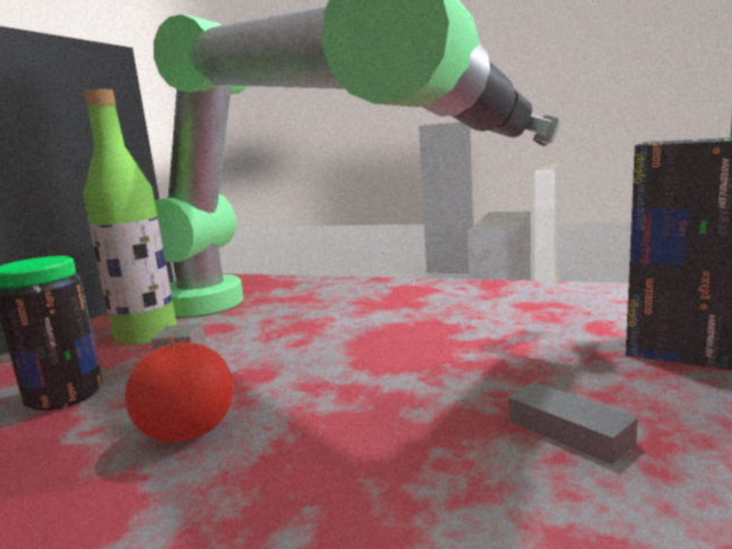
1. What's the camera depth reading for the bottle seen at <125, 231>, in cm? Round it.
64
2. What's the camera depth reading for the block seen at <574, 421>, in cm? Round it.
38
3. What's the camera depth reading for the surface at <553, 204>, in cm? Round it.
160
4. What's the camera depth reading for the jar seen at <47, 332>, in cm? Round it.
50
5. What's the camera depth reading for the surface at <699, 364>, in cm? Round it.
48
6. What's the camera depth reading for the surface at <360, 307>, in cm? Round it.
75
